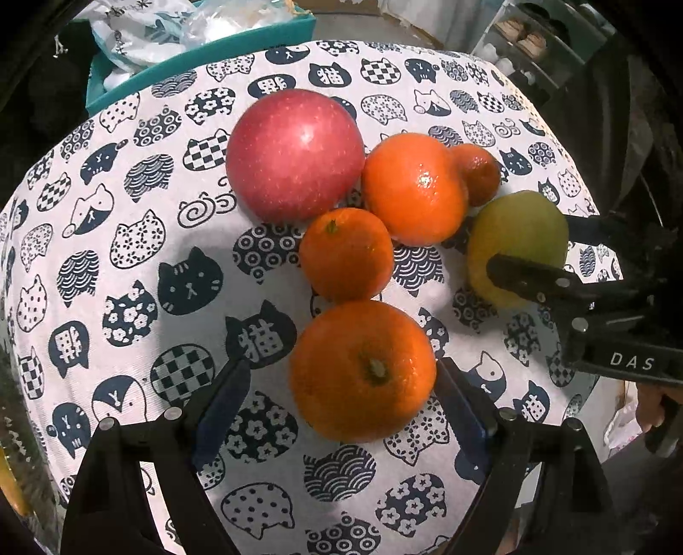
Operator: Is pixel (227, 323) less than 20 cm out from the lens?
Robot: Yes
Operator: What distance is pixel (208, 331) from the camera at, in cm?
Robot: 12.6 cm
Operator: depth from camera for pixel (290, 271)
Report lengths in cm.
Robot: 14.4 cm
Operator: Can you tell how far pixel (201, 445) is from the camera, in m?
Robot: 0.063 m
